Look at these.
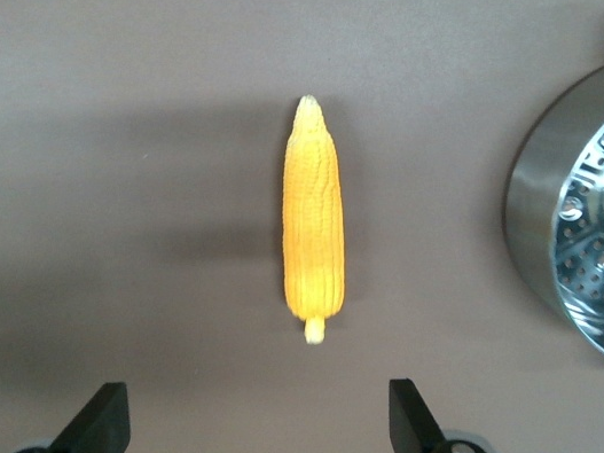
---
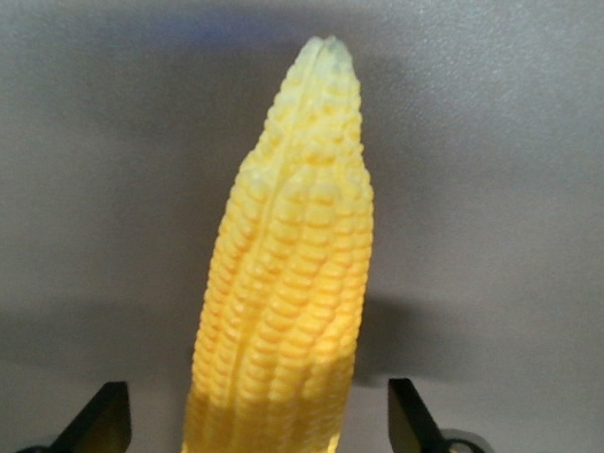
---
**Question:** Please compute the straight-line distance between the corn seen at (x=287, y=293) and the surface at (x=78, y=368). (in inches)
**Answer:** 4.4

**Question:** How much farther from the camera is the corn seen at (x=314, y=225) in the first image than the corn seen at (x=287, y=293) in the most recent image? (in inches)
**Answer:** 9.4

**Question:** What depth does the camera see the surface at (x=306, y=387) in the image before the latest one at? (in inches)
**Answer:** 17.3

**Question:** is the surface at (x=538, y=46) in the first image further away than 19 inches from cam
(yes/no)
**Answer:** no

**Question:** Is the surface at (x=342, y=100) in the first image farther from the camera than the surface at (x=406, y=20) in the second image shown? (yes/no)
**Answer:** yes

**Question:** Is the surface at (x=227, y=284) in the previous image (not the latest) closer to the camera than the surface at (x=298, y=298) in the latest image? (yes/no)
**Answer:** no

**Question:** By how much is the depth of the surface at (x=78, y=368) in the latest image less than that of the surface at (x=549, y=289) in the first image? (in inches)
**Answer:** 6.7

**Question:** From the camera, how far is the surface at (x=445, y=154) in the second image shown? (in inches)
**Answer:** 5.2

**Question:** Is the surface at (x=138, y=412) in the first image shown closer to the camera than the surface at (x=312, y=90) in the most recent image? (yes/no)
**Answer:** no

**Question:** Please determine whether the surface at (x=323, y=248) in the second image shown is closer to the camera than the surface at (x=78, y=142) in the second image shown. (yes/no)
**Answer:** yes

